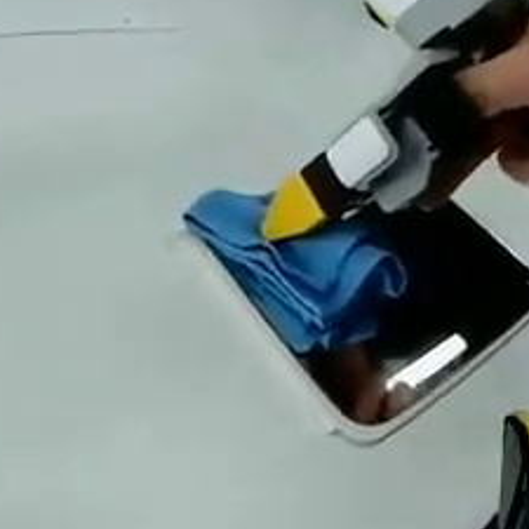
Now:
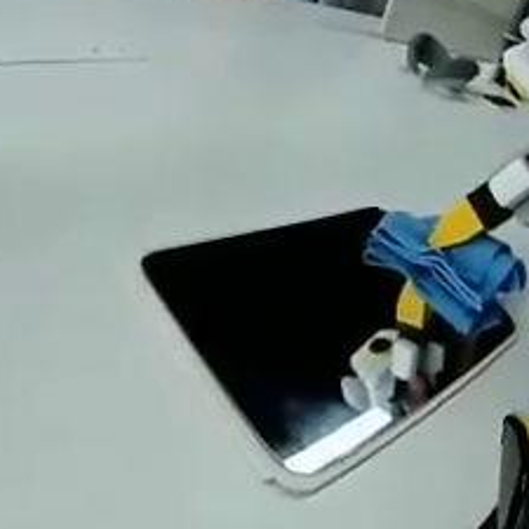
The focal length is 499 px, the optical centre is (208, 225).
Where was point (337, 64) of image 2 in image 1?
[359, 37]
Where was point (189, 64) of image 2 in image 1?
[216, 35]
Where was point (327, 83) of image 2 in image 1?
[351, 55]
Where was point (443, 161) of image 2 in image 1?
hidden
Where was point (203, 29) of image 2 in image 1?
[225, 1]
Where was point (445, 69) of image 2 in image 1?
hidden
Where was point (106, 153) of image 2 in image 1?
[145, 121]
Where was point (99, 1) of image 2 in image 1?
out of view
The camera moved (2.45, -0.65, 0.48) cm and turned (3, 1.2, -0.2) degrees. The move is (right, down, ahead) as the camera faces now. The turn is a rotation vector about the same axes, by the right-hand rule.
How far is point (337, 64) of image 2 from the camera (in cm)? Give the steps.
Match in image 1: (359, 37)
Lens distortion: too large to triangulate
Depth by eye ≈ 85.4 cm
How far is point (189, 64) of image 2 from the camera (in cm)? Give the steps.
Match in image 1: (216, 35)
Lens distortion: too large to triangulate
Depth by eye ≈ 65.8 cm
